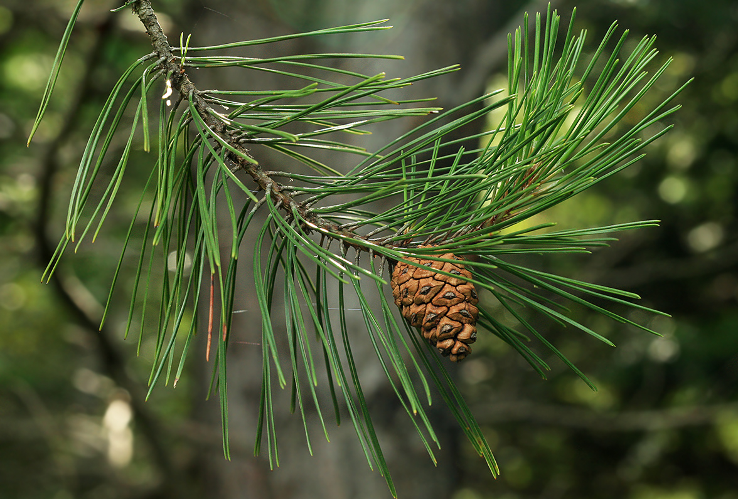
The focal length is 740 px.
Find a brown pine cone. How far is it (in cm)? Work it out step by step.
Position in the image: (438, 303)
Endpoints: (409, 258), (470, 352)
Size in the image = √((470 − 409)² + (352 − 258)²) = 112 px
Real size ≈ 4.8 cm
Depth = focal length × real size ÷ size in the image = 740 × 4.8 ÷ 112 = 31.7 cm
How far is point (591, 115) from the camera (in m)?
0.317
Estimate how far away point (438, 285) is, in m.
0.316
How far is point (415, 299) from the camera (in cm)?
31.7
